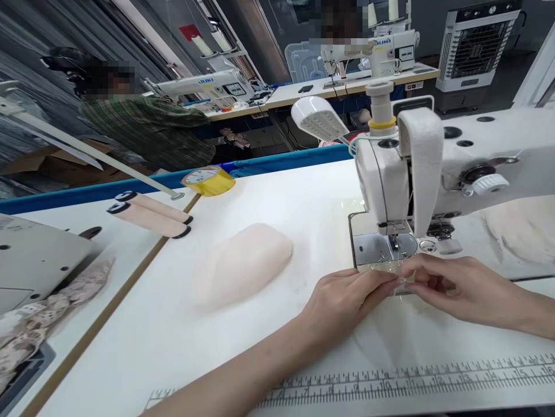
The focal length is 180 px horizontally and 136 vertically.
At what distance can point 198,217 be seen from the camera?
53.1 cm

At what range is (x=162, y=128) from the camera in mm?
1255

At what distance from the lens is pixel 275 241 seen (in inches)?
12.21

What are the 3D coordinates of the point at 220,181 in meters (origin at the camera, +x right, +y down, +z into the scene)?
(-0.124, -0.087, 0.548)

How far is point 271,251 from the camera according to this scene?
0.301 meters

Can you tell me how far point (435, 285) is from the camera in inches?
6.45

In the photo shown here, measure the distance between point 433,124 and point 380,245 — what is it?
0.251 metres

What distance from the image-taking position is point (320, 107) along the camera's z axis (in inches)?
4.52

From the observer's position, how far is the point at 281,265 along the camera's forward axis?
0.303m

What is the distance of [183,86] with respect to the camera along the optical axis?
1.357 m

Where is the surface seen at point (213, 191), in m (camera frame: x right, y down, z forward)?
(-0.143, -0.057, 0.567)

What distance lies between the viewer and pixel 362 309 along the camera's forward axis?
171 mm

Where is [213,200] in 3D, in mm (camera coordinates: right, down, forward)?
(-142, -26, 558)

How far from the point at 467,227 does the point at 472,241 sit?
3.1 cm
